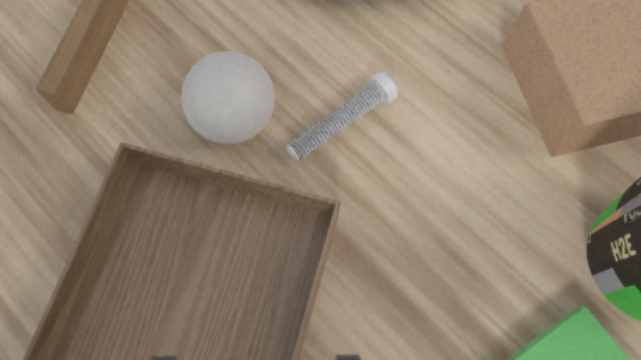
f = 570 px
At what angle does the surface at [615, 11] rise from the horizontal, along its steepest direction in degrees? 0
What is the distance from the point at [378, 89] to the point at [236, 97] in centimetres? 7
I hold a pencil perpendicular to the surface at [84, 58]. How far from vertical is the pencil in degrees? 90
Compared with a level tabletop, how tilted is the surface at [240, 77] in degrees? 22
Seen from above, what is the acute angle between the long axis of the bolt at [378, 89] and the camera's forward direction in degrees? 51
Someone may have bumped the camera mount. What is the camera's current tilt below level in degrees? 71
